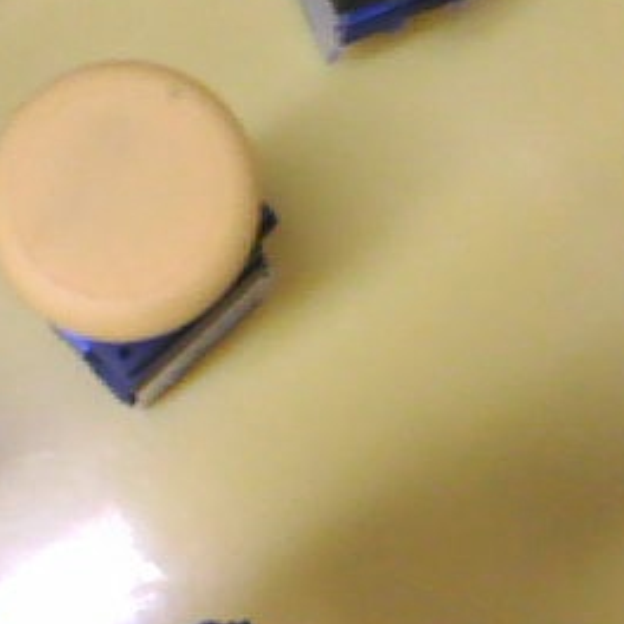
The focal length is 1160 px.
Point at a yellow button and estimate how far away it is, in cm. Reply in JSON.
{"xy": [124, 187], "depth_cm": 15.7}
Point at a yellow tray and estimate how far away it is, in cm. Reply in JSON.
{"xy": [587, 412], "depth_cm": 22.9}
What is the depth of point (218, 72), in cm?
23.8
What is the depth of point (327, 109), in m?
0.236
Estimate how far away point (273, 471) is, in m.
0.231
